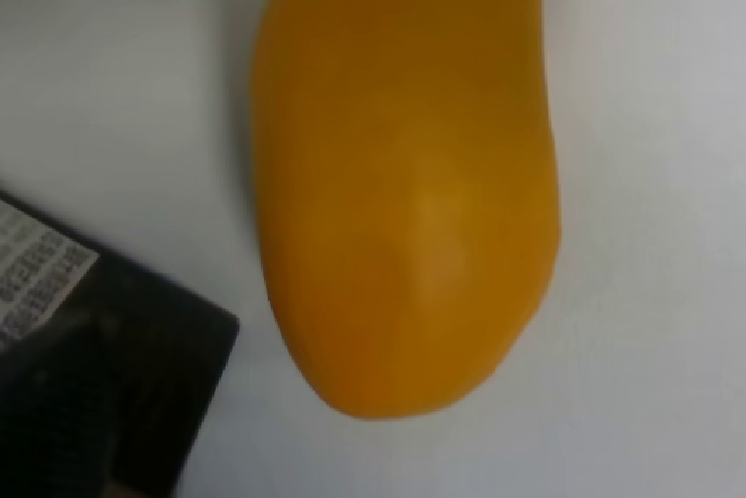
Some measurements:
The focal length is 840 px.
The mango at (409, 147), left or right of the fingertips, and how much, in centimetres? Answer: left by 1.1 cm
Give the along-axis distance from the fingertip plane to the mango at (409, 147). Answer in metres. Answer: 0.048 m
